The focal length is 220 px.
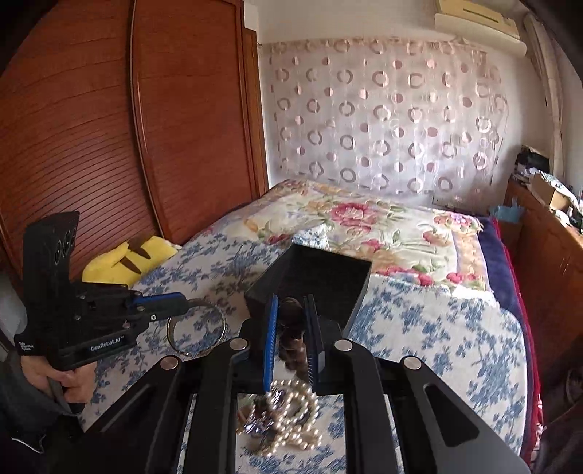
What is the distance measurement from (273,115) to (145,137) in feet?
5.498

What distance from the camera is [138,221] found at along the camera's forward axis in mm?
810

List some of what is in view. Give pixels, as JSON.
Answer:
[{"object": "dark bead bracelet", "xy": [292, 339]}, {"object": "wooden wardrobe", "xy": [109, 127]}, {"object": "pearl strand", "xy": [292, 415]}]

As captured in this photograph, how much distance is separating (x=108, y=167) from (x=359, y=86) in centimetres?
194.0

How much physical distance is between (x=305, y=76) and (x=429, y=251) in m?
1.880

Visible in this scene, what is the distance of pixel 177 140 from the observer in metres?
0.855

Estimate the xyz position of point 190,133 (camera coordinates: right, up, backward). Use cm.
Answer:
(-47.9, 54.1, -90.5)

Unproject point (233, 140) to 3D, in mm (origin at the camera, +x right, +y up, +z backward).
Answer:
(-333, 612, -1180)

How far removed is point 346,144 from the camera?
6.216 ft

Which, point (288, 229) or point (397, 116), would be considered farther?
point (397, 116)

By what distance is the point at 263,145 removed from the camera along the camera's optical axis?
2.236 m

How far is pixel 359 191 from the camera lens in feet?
6.791

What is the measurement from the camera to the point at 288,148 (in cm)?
218.2

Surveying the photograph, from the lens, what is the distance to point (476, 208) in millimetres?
1512

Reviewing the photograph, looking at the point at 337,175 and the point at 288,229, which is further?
the point at 337,175

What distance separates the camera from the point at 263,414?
0.176 metres

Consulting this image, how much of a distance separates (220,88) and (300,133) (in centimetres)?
121.3

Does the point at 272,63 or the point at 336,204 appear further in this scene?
the point at 272,63
